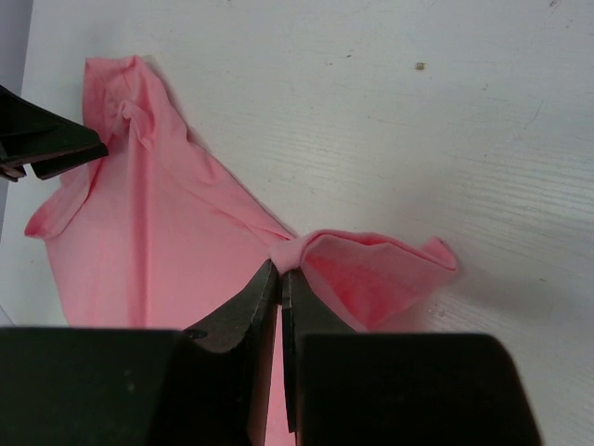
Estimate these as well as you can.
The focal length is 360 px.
Operator: How far from the camera would you say the spot at pixel x=188, y=45 is? Use centimeters. Round it. Leave out the unit.
Robot: 37
Operator: What is the depth separation between the spot at pixel x=420, y=291 and the spot at pixel x=121, y=166, the farther of the two? Use centimeters. Round it. Leave out the unit.
Robot: 22
Operator: Does the spot at pixel x=413, y=215 lie farther from the camera than the spot at pixel x=314, y=177? (yes/no)
Robot: no
Operator: Find the distance between the spot at pixel x=394, y=137 and the camera. Use centimeters. Round it. Leave out the unit.
Robot: 24
Operator: how far is the spot at pixel x=121, y=166 from the spot at pixel x=314, y=177 in real life
Use centimeters. Round it. Leave out the unit.
Robot: 28
Operator: How far would I have to move to get from the spot at pixel x=413, y=215 to the spot at pixel x=16, y=50 in a straight line? Use centimeters. Round it. Leave out the unit.
Robot: 78
Operator: How far does the camera sit from the spot at pixel x=16, y=50? Use centimeters. Round it. Leave out the unit.
Robot: 65
